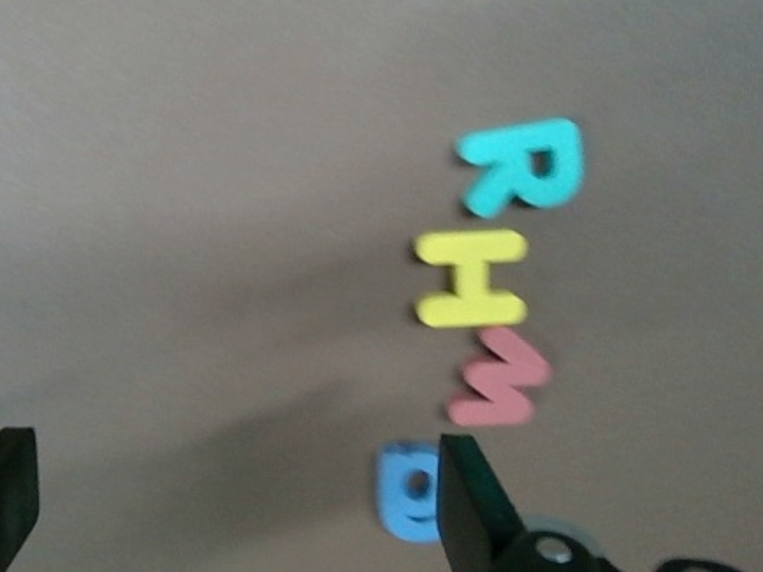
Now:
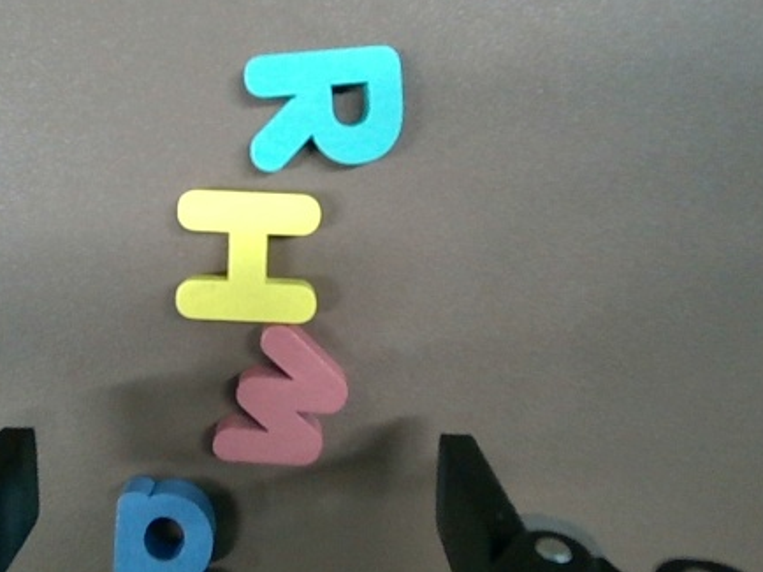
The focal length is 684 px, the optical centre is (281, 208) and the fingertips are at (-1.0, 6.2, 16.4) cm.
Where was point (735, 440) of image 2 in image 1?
out of view
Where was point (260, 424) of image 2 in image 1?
[485, 397]
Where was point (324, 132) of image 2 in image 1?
[523, 185]
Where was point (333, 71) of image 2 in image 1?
[527, 140]
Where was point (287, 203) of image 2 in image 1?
[501, 238]
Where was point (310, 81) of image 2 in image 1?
[510, 149]
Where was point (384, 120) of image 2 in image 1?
[568, 173]
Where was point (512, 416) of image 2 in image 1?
[672, 382]
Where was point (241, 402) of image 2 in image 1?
[471, 382]
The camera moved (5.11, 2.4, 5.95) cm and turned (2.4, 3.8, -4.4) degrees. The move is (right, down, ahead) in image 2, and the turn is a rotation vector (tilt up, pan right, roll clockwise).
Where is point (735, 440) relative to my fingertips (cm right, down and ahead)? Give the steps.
Match in image 1: out of view, so can't triangulate
Depth by eye ~ 16.4 cm
Right of the camera = (x - centre x) * depth / focal length = (735 - 281) * 16.4 / 684 = 10.9 cm
Down from the camera = (y - centre y) * depth / focal length = (440 - 208) * 16.4 / 684 = 5.6 cm
Offset = (right, down, depth) - fingertips = (10.9, 5.6, 16.4) - (-1.0, 6.2, 16.4) = (11.9, -0.6, 0.0) cm
Between the fingers? no
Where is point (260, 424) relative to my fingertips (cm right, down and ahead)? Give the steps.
Match in image 1: (485, 397)
Lens distortion: small
Without the rotation = (485, 397) rotated by (-2.4, -3.8, 4.4) degrees = (423, 438)
Shift in x = 423 - 260 = 163 px
Pixels from centre = 423 - 281 = 142 px
Depth = (focal length * move right - pixels from centre * move ahead) / shift = (684 * 5.11 - 142 * 5.95) / 163 = (3495.24 - 844.9) / 163 = 2650.34 / 163 = 16.3 cm
Right of the camera = (x - centre x) * depth / focal length = (260 - 281) * 16.3 / 684 = -0.5 cm
Down from the camera = (y - centre y) * depth / focal length = (424 - 208) * 16.3 / 684 = 5.1 cm
Offset = (right, down, depth) - fingertips = (-0.5, 5.1, 16.3) - (-1.0, 6.2, 16.4) = (0.5, -1.1, -0.1) cm
Between the fingers? maybe
